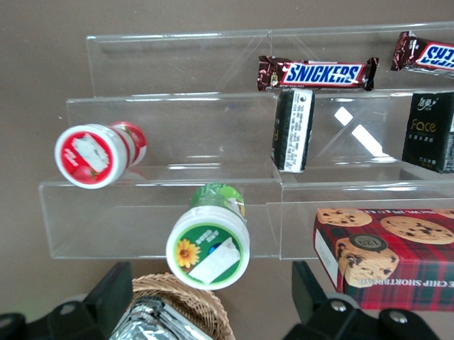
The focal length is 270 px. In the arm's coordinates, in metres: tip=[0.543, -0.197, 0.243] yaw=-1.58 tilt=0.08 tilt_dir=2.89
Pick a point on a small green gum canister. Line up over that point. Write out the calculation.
Small green gum canister: pixel (210, 240)
Spot straight below the gripper: (215, 247)
Gap right in the picture: about -0.003 m
Gap up in the picture: about 0.005 m
Picture right, in the arm's axes = (cos(yaw), sin(yaw)) = (cos(-1.58), sin(-1.58)) = (-0.009, -1.000)
Picture up, in the arm's axes = (-sin(yaw), cos(yaw)) = (1.000, -0.009)
Move = gap right * picture right + gap up * picture up = -0.003 * (-0.009, -1.000) + 0.005 * (1.000, -0.009) = (0.005, 0.003) m
Target = tip + move = (0.543, -0.197) + (0.005, 0.003) = (0.548, -0.194) m
Distance to move = sqrt(0.005^2 + 0.003^2) = 0.006 m
Already lined up (within 0.02 m)? 0.006 < 0.02, so yes
